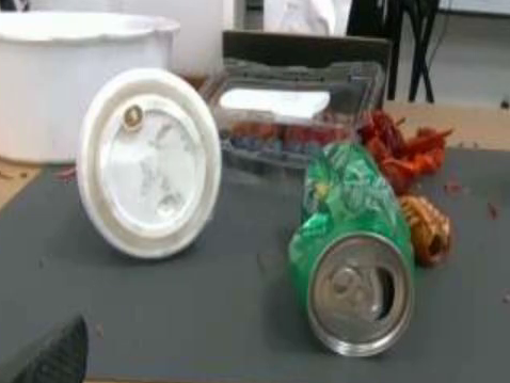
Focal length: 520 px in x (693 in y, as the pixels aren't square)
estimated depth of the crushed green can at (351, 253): 25.5cm.
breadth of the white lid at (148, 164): 8.9cm.
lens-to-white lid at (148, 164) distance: 32.3cm.
